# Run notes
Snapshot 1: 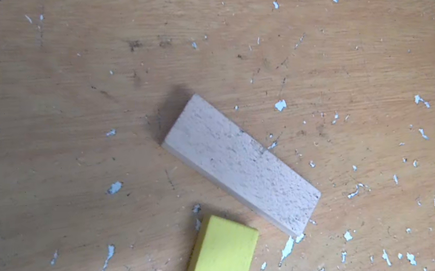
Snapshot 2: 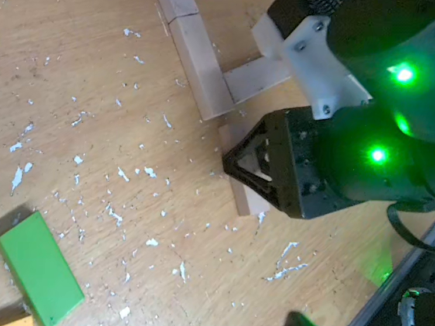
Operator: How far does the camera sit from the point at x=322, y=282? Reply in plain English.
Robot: It's about 42.1 cm away.
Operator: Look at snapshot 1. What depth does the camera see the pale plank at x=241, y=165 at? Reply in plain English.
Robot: It's 18.7 cm away.
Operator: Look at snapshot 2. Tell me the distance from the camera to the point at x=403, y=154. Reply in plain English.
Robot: Around 23.4 cm.
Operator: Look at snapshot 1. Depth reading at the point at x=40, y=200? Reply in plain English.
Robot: That's 17.0 cm.
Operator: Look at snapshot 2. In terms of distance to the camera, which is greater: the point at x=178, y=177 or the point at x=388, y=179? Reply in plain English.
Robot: Looks like the point at x=178, y=177.
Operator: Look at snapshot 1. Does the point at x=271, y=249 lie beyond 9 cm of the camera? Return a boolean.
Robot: true
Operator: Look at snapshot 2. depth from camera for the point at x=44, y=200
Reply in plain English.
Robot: Around 25.1 cm.
